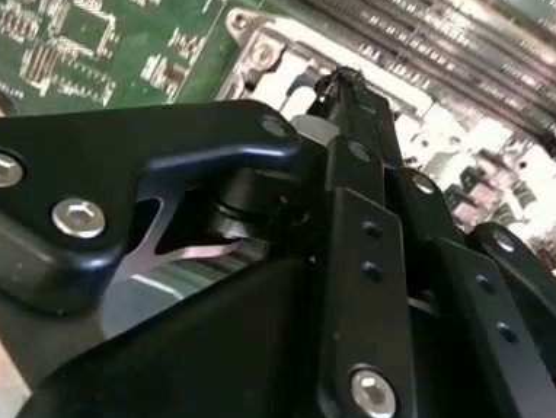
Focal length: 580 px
Can you tell me which is farther away, point <133, 171> or point <106, 353>?
=> point <133, 171>
Between point <479, 243> and point <286, 338>, what's closest to the camera?
=> point <286, 338>
Let me know the depth of point <8, 182>.
=> 3 in
how far away is point <473, 310> from the camera in this shot
=> 3 in
depth from camera for point <454, 292>
=> 4 in
How far is point <106, 353> from point <286, 338>?
=> 1 in
